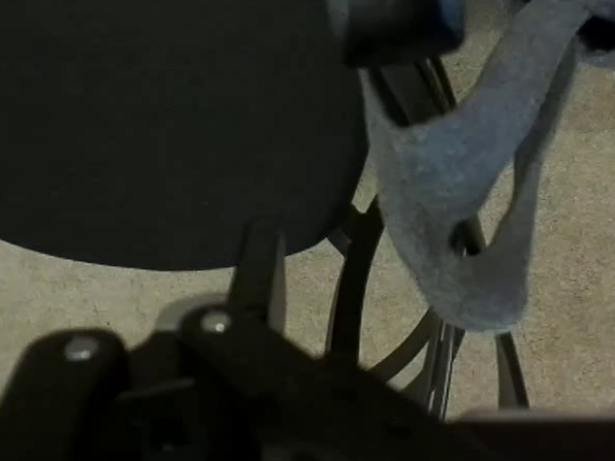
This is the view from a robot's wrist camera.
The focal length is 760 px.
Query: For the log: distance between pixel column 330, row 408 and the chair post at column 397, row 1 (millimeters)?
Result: 77 mm
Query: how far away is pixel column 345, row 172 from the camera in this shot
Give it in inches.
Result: 26.1 in
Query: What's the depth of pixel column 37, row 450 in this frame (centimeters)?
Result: 9.2 cm
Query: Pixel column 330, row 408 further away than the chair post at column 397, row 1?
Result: No
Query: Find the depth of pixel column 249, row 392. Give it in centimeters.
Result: 9.8 cm
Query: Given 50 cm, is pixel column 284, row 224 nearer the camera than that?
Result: No
